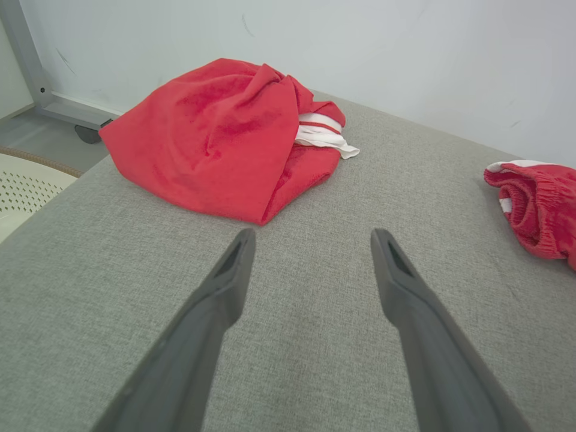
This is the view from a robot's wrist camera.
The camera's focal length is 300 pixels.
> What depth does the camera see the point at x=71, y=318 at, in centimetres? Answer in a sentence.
From the lens, the point at x=71, y=318 is about 17.2 cm away.
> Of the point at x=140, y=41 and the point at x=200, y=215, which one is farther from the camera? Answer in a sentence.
Of the point at x=200, y=215 and the point at x=140, y=41, the one with the larger depth is the point at x=140, y=41.
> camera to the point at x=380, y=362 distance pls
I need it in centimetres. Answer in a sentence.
The range from the camera to the point at x=380, y=362 is 16.9 cm.
